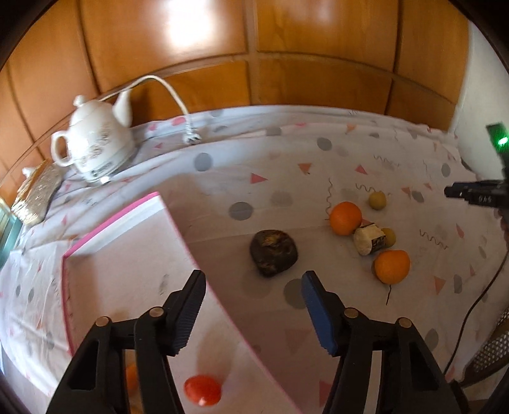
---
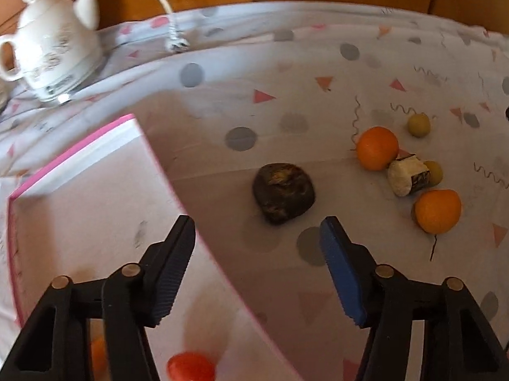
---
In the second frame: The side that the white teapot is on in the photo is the left.
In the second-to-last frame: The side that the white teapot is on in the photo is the left.
